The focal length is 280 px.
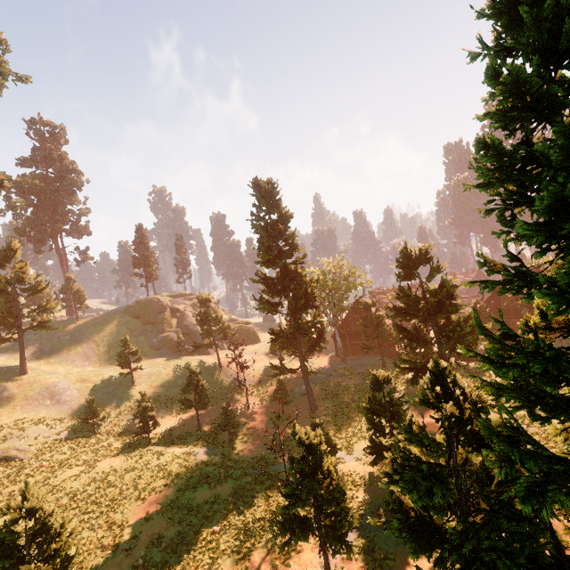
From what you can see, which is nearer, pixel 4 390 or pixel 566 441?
pixel 566 441

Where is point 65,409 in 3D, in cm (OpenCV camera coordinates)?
(-2376, 1345, 3084)

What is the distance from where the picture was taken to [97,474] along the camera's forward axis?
20.1 meters

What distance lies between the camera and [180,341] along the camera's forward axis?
155 ft

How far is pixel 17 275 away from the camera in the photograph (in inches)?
1363

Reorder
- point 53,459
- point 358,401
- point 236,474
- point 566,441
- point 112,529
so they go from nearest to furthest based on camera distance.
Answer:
point 566,441
point 112,529
point 236,474
point 53,459
point 358,401

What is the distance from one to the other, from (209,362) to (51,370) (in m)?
20.5

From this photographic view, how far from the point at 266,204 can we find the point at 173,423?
24699 millimetres

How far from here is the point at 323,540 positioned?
9.98 metres

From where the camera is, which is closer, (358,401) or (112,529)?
(112,529)

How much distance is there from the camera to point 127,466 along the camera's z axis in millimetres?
20953

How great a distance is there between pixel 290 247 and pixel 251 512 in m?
22.8

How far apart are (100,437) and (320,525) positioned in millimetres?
24418

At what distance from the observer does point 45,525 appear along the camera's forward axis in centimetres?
1034

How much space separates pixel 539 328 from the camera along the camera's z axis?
6.43 m

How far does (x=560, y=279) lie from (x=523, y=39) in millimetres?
4009

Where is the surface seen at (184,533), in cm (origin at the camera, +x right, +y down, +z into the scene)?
(-532, 1317, 1513)

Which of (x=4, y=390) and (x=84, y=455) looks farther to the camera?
(x=4, y=390)

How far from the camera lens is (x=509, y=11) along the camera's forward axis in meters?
5.18

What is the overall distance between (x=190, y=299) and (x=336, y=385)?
143 ft

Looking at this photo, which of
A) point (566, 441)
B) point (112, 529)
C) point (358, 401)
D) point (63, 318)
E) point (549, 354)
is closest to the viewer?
point (549, 354)

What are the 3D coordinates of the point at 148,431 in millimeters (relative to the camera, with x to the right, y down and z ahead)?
(-11887, 12739, 24781)

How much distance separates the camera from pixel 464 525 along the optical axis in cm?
625
